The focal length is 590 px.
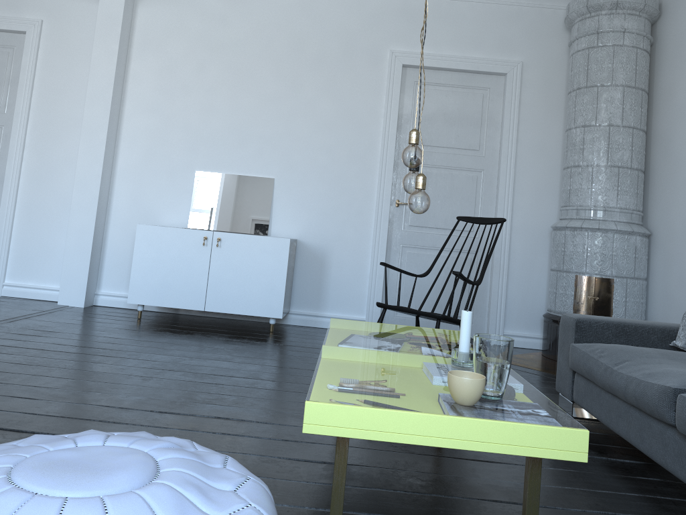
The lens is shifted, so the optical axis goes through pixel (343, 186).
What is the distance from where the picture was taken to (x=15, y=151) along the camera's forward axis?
17.1 ft

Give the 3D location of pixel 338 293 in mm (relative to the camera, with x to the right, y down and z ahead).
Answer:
(-37, 911, 5064)

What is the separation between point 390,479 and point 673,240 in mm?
3258

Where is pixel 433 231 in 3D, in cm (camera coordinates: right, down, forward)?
(79, 39, 516)

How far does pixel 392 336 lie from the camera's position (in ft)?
21.6

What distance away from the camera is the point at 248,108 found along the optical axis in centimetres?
523

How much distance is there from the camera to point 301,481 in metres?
1.83

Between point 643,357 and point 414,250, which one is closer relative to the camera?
point 643,357

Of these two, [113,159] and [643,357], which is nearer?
[643,357]

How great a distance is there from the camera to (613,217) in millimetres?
4442

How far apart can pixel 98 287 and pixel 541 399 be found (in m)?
6.13

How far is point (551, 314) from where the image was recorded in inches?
182

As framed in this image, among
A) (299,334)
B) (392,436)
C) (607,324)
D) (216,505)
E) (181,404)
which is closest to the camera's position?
(216,505)

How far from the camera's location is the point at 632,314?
4.35 meters

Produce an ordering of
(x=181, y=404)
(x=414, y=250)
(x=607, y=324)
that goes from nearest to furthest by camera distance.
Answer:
(x=181, y=404), (x=607, y=324), (x=414, y=250)

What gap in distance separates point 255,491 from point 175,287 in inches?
150

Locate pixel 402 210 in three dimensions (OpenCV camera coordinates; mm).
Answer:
(526, 208, 5172)

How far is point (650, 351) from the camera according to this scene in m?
2.62

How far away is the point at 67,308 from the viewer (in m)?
4.76

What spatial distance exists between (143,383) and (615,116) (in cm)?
379

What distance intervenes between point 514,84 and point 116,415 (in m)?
4.16

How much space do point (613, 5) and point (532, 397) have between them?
565 centimetres
